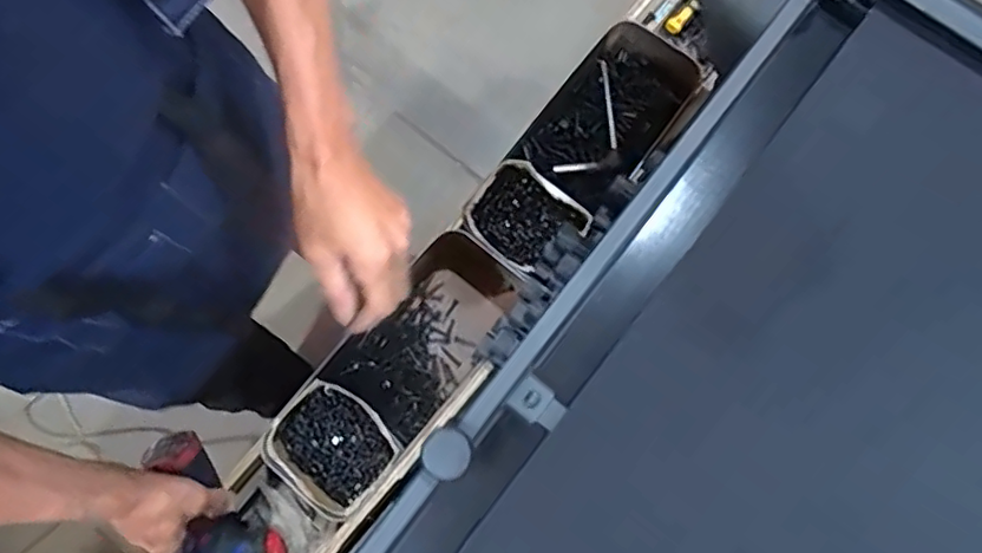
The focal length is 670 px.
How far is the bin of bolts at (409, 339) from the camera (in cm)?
75.3
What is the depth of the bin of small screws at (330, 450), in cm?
70.3
